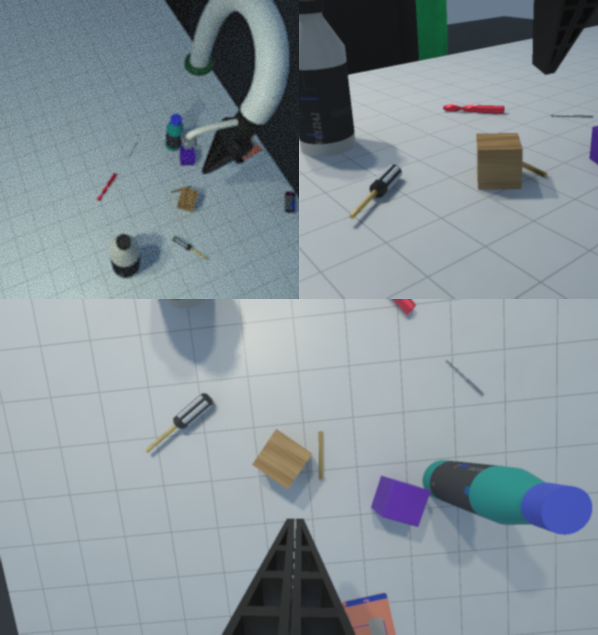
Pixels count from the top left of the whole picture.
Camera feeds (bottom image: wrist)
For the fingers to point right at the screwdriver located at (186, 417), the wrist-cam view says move up.
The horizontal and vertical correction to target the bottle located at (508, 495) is 14.6 cm right and 1.3 cm up.
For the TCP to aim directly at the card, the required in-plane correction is 8.7 cm right and 17.9 cm down.
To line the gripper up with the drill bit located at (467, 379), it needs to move 18.0 cm right.
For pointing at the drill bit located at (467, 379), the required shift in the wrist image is up.
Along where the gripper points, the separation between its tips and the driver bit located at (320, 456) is 11.9 cm.
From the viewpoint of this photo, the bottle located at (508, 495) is 15.9 cm away.
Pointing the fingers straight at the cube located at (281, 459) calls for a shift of 1.5 cm left and 1.2 cm up.
